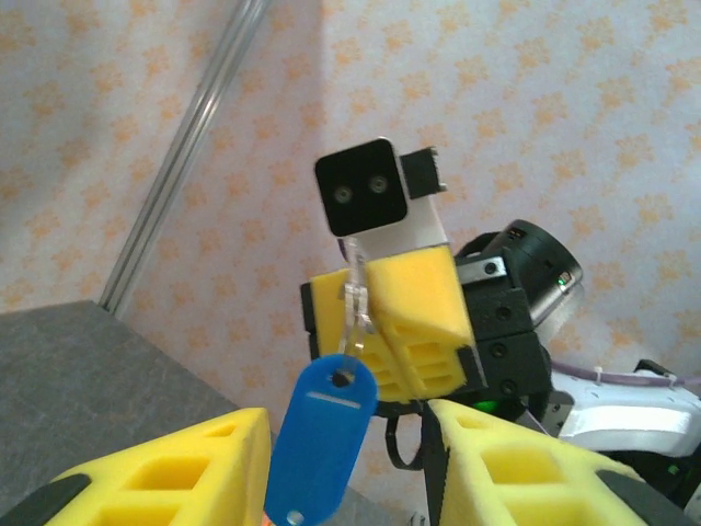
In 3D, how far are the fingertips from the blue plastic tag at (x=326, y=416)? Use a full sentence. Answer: The distance from the fingertips to the blue plastic tag at (x=326, y=416) is 1.1 cm.
